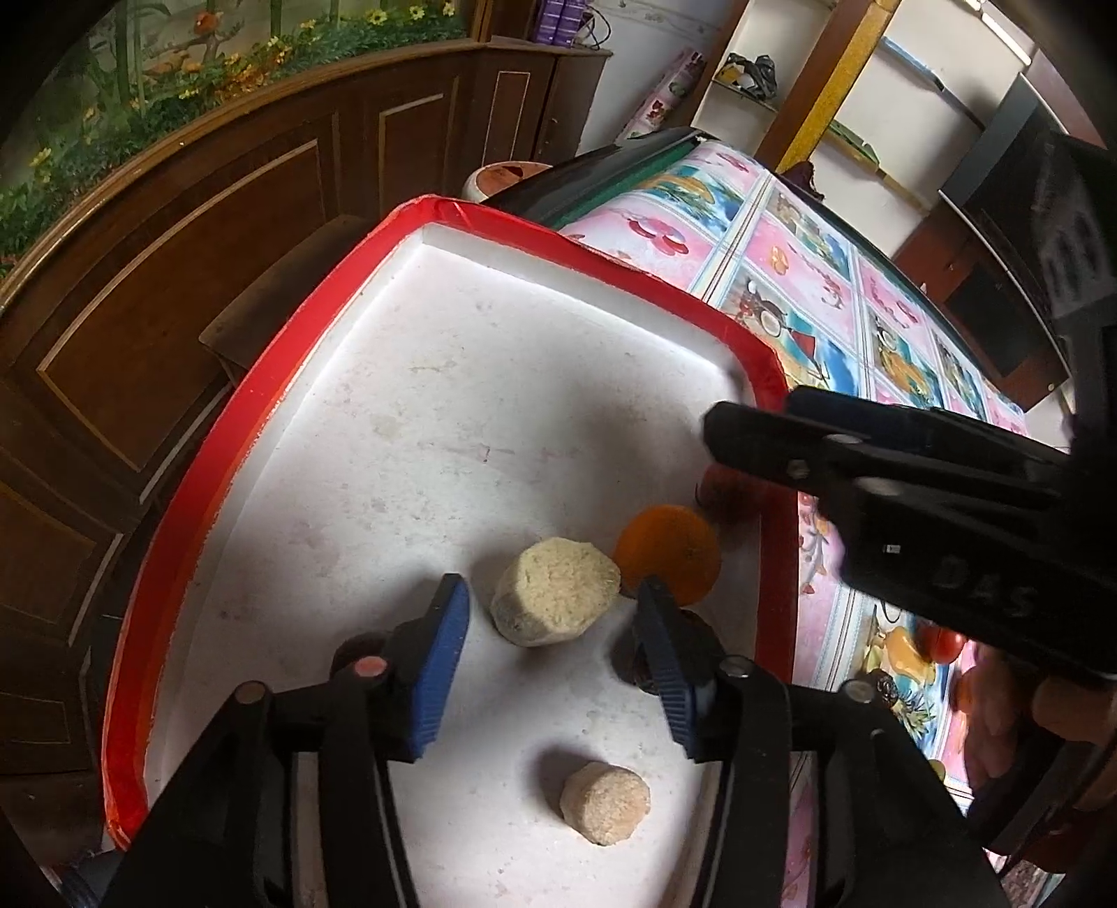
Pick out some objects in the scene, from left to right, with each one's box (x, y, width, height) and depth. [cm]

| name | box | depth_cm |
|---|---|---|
| white red-rimmed tray | [103, 197, 694, 711] | 16.8 |
| beige round chunk | [490, 537, 130, 110] | 10.9 |
| beige round chunk | [560, 762, 91, 84] | 9.4 |
| orange fruit | [613, 505, 108, 101] | 13.2 |

